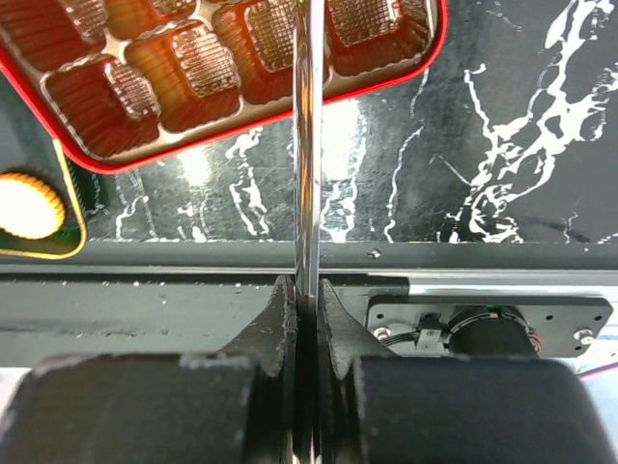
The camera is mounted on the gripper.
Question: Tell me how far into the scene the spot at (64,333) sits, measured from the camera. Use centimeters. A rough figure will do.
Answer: 35

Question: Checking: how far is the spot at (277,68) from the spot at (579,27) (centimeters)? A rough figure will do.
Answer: 16

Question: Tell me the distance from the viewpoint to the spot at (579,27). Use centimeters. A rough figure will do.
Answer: 20

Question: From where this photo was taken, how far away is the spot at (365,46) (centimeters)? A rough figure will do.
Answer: 19

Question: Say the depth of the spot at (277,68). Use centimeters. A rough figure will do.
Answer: 20

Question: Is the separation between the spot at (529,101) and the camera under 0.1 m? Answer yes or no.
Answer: No.

